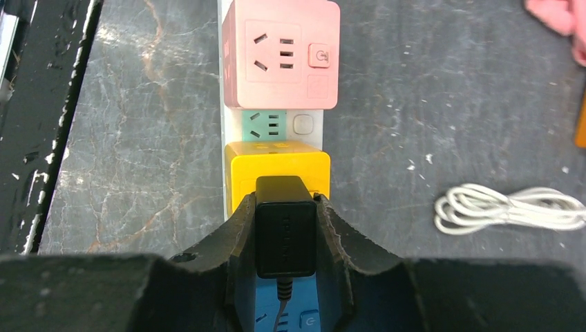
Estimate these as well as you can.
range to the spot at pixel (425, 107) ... 33.0 cm
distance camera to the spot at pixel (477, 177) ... 35.1 cm
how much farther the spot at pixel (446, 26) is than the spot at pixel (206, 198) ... 4.8 cm
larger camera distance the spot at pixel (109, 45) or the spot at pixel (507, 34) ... the spot at pixel (507, 34)
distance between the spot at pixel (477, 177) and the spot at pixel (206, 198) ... 30.9 cm
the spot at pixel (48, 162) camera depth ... 25.1 cm
